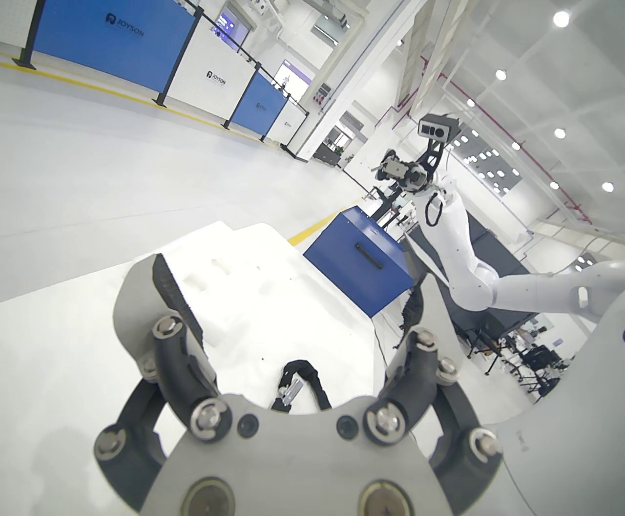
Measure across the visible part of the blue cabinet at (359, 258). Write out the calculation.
Real span ≈ 39.9 cm
Opposite edges: (326, 227), (399, 295)
Span in the image = √((399 - 326)² + (295 - 227)²) = 100 px
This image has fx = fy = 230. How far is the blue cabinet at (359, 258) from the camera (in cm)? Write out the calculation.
Depth = focal length × real span / span in the image = 230 × 39.9 / 100 = 91.8 cm
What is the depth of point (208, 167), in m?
2.505
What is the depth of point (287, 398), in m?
0.394
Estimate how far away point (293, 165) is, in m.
5.516
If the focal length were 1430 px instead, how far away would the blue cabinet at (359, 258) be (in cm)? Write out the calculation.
Depth = focal length × real span / span in the image = 1430 × 39.9 / 100 = 570.6 cm
